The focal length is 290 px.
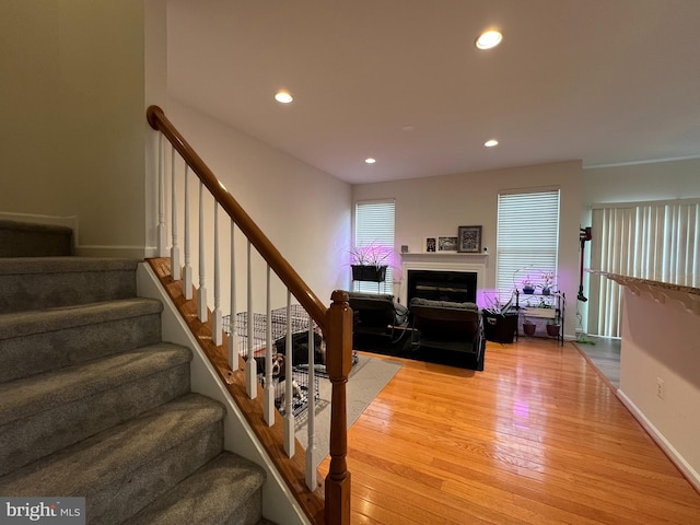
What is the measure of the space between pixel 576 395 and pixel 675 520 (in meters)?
1.38

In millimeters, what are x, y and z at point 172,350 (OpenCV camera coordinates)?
(-807, 400, 1327)

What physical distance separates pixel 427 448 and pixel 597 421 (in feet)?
4.93

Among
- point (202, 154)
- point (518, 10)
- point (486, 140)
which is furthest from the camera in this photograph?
point (486, 140)

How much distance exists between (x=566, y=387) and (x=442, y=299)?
266cm

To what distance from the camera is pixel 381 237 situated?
6.18 metres

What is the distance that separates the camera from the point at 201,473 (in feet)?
3.79

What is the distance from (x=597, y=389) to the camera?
2.91m

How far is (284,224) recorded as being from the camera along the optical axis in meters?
4.48

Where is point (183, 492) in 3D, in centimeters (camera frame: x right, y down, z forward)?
(-60, 82, 104)

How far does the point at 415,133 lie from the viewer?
3.64 m

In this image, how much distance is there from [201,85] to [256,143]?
124 cm

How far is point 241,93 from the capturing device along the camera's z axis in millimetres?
2768

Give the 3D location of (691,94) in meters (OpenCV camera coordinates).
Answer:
(3.10, -1.52, 2.65)

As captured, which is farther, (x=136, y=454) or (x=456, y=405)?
(x=456, y=405)

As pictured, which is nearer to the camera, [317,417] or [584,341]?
[317,417]

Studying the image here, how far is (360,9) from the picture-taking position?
180 cm

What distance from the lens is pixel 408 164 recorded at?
16.2 feet

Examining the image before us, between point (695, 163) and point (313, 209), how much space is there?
590 cm

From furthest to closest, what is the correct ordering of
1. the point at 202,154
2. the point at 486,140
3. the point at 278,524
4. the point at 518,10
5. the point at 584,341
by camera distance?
the point at 584,341
the point at 486,140
the point at 202,154
the point at 518,10
the point at 278,524

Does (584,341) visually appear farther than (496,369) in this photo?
Yes

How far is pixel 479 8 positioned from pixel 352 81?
1.08 meters

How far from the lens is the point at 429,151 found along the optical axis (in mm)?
4273
